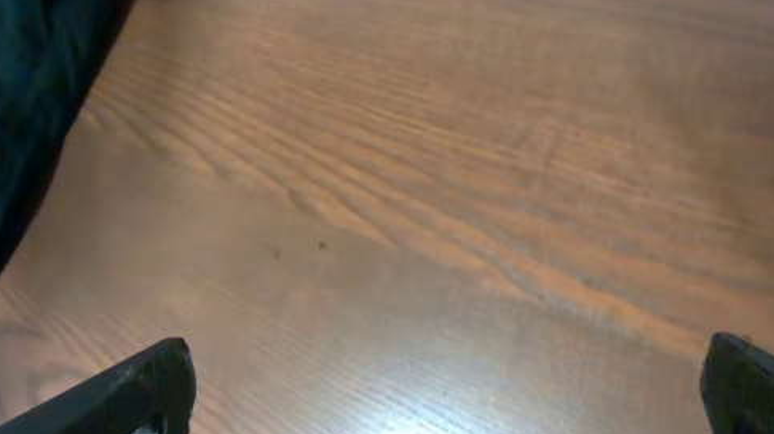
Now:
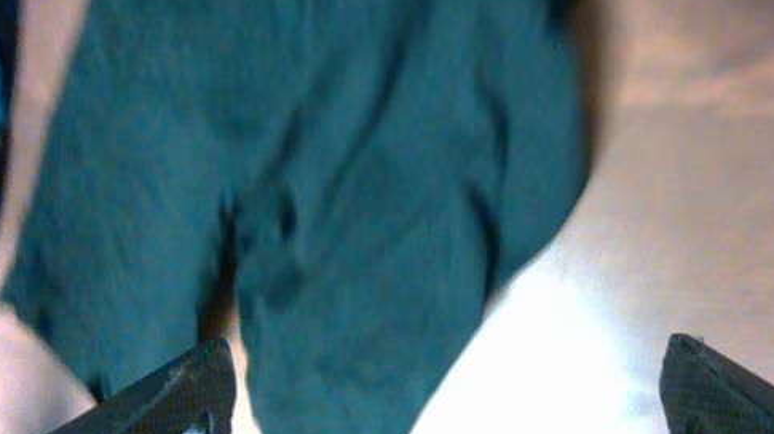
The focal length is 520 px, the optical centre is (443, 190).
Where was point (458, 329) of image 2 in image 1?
out of view
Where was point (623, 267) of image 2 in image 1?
out of view
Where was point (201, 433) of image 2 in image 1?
on the gripper
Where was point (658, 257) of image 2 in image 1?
out of view
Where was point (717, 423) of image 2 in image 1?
on the gripper
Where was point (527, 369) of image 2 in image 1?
out of view
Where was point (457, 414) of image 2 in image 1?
out of view
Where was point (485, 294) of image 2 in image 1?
out of view
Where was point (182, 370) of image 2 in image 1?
on the gripper
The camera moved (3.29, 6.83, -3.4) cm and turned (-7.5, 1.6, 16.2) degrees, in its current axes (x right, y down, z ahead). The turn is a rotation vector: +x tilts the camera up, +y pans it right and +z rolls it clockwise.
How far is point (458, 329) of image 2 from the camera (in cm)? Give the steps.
In image 1: out of view, so can't triangulate
Estimated depth ≈ 33.0 cm
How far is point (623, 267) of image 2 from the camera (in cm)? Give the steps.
In image 1: out of view, so can't triangulate
Estimated depth ≈ 31.0 cm
